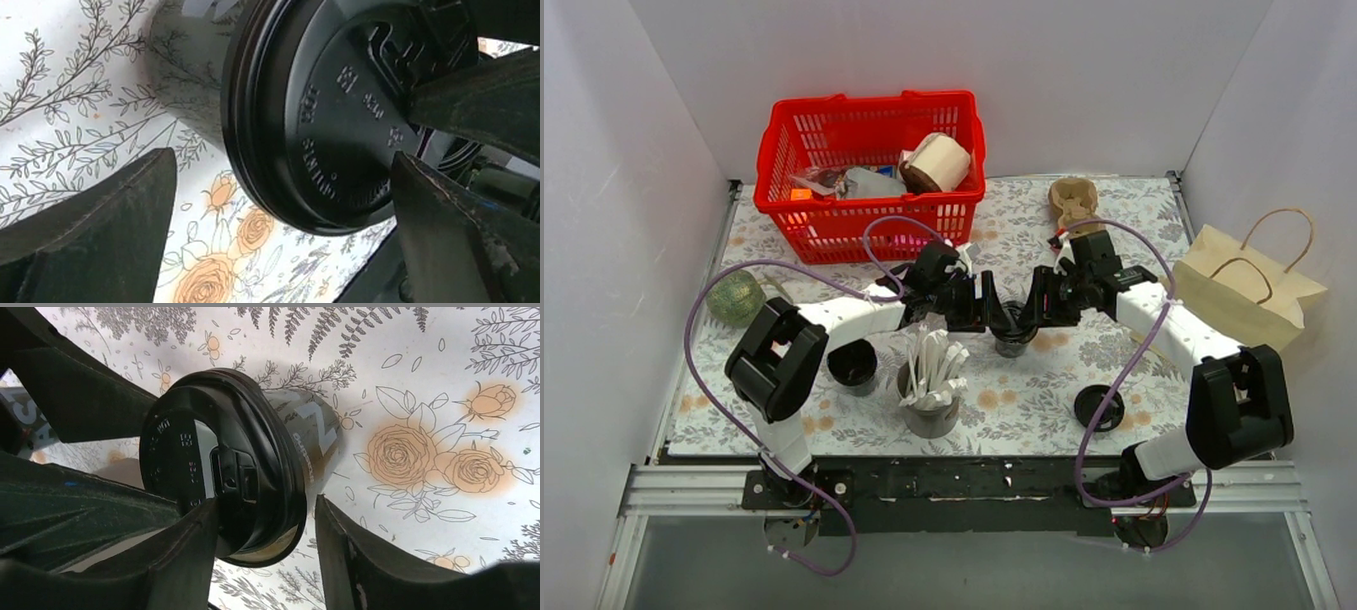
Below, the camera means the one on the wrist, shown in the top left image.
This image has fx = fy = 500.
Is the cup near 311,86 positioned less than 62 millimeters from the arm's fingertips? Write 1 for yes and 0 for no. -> 1
